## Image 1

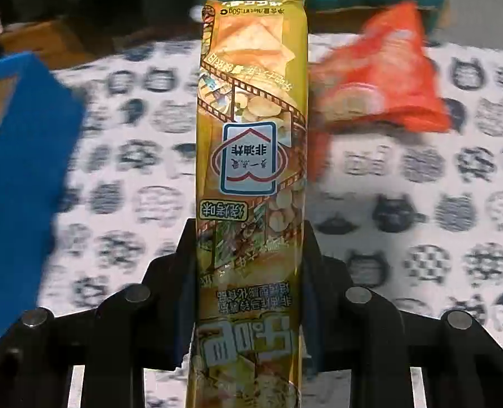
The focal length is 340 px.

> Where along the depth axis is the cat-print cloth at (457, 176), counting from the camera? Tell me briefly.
It's roughly 25.8 cm from the lens.
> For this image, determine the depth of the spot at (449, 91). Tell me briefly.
Depth: 26.6 cm.
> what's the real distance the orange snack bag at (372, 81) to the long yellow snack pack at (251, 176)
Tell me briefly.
Just about 14.7 cm.
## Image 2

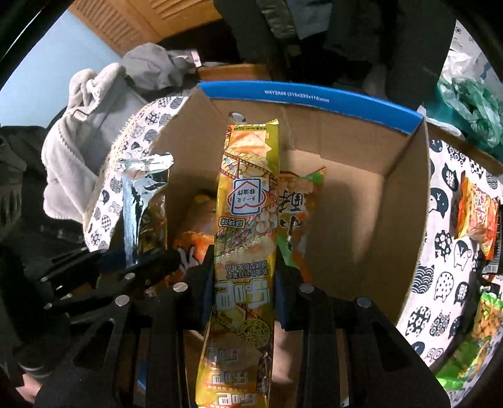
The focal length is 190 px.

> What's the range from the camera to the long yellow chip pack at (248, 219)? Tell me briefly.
Estimated at 10.8 cm.
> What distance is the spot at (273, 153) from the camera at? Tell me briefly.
Roughly 12.6 cm.
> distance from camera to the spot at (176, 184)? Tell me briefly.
21.0 cm or so.
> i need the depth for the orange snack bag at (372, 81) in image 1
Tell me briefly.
Roughly 20.5 cm from the viewpoint.
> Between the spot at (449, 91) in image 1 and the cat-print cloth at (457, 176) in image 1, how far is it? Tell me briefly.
I'd say 8.0 cm.
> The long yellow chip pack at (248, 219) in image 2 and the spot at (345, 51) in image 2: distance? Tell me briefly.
45.8 cm or so.
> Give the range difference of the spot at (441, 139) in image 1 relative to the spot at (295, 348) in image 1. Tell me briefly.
The spot at (441, 139) in image 1 is farther by 16.6 cm.
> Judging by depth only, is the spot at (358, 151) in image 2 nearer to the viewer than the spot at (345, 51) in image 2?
yes
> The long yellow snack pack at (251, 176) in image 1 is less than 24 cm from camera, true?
yes
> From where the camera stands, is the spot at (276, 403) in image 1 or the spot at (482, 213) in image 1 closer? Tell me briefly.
Pretty sure it's the spot at (276, 403) in image 1.
